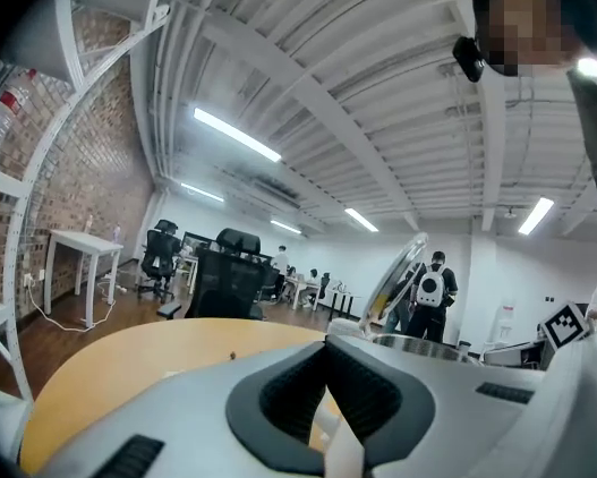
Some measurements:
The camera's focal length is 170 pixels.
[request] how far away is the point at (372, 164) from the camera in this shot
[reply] The point at (372, 164) sits 215.7 centimetres from the camera.
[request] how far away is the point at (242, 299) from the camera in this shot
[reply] The point at (242, 299) sits 119.3 centimetres from the camera.
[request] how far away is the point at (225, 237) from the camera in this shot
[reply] The point at (225, 237) sits 129.5 centimetres from the camera.
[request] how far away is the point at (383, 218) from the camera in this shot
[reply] The point at (383, 218) sits 410.4 centimetres from the camera.
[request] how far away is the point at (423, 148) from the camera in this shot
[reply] The point at (423, 148) sits 178.1 centimetres from the camera.
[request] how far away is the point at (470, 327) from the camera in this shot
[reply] The point at (470, 327) sits 195.5 centimetres from the camera.
